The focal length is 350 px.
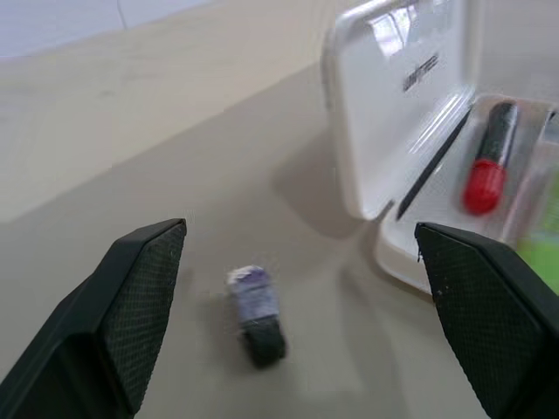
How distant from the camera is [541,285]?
6.4 cm

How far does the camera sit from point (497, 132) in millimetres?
210

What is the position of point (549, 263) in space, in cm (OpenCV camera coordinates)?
(11.3, 2.1, 14.2)

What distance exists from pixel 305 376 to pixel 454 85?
0.723 ft

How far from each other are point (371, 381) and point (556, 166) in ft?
0.585

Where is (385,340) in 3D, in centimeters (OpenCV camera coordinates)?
(4.3, 5.2, 13.6)

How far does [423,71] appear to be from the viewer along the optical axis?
194 millimetres

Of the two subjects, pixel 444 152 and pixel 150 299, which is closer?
pixel 150 299

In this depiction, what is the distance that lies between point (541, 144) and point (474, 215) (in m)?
0.090

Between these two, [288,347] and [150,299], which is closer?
[150,299]

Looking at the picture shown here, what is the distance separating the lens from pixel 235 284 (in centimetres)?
14.6

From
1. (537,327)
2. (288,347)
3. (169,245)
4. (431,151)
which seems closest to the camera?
(537,327)

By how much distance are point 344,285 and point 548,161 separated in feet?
0.515

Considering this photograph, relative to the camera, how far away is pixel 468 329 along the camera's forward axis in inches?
2.97

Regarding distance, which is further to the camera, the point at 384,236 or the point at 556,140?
the point at 556,140

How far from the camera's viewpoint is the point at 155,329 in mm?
78

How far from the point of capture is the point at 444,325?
0.285 feet

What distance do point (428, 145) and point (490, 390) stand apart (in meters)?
0.172

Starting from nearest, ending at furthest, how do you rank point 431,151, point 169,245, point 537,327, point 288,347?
1. point 537,327
2. point 169,245
3. point 288,347
4. point 431,151

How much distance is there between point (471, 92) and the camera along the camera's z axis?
253mm

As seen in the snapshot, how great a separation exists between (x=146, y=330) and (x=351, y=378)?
3.38 inches

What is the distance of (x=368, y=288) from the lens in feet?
0.512

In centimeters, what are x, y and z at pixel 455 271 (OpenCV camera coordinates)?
(4.2, 1.4, 8.2)
